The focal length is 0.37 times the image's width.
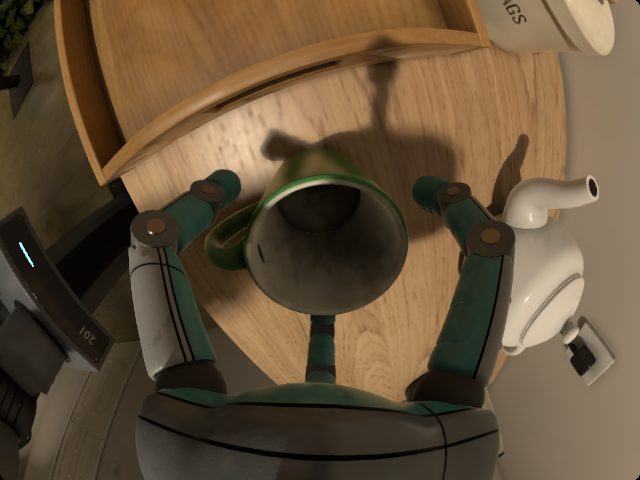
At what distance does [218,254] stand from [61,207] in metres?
1.954

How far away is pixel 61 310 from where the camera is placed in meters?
0.207

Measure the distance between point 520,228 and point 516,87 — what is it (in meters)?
0.142

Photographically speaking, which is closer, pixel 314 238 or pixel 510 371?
pixel 314 238

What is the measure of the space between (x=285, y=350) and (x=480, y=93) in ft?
1.217

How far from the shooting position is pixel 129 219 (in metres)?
0.709

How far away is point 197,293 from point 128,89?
0.721 ft

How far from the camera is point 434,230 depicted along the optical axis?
219mm

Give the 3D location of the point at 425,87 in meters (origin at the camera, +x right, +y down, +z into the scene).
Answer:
(0.085, -0.122, 0.152)

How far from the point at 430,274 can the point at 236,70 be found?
26.9 centimetres

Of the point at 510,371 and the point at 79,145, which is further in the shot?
the point at 79,145

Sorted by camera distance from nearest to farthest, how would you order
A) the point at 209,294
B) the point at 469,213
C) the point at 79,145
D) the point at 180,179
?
the point at 469,213
the point at 180,179
the point at 209,294
the point at 79,145

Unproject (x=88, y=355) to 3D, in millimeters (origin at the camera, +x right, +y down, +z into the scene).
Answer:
(-385, 192, 229)

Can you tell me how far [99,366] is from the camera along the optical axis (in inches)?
9.54

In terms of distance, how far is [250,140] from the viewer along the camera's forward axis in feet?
0.553

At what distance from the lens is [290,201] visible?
0.620ft

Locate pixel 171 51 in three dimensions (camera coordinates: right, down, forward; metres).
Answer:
(-0.112, -0.143, 0.116)

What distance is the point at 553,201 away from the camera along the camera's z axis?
114mm

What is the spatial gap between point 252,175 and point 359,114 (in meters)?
0.097

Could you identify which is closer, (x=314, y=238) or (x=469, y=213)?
(x=469, y=213)

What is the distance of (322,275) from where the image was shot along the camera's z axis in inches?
6.19

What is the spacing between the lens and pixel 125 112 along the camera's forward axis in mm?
133

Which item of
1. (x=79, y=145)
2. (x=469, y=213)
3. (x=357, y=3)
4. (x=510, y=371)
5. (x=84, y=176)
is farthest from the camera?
(x=84, y=176)
